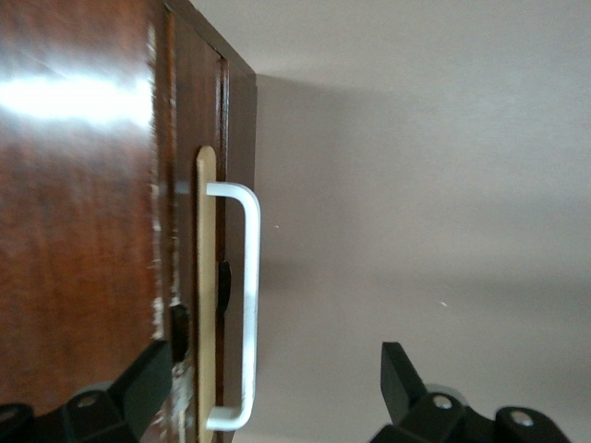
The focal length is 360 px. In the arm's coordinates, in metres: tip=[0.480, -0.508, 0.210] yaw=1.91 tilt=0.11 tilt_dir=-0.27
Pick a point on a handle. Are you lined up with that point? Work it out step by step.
Handle: at (247, 305)
Where the gripper would land: (302, 247)
Error right in the picture ≈ -0.026 m
Error up in the picture ≈ 0.003 m
Picture right, in the arm's axes = (cos(yaw), sin(yaw)) = (cos(1.91), sin(1.91)) = (-0.333, 0.943)
Picture up, in the arm's axes = (-sin(yaw), cos(yaw)) = (-0.943, -0.333)
Move = error right × picture right + error up × picture up = -0.026 × (-0.333, 0.943) + 0.003 × (-0.943, -0.333) = (0.006, -0.026) m
Goal = tip + move = (0.480, -0.508) + (0.006, -0.026) = (0.486, -0.534) m
Length of the move = √(0.006² + (-0.026)²) = 0.027 m
Lined up (within 0.02 m)? 0.027 ≥ 0.02, so no
